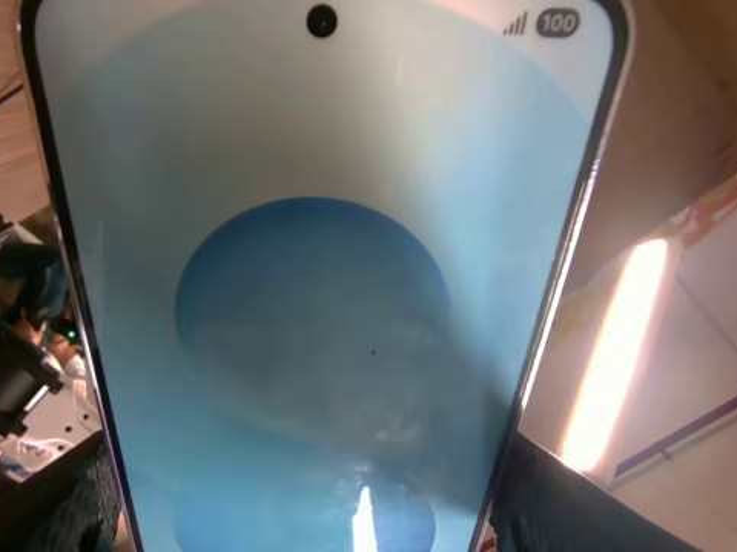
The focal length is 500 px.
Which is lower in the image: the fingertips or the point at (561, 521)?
the point at (561, 521)
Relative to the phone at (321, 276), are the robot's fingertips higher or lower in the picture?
lower
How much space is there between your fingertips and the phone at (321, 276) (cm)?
4.2
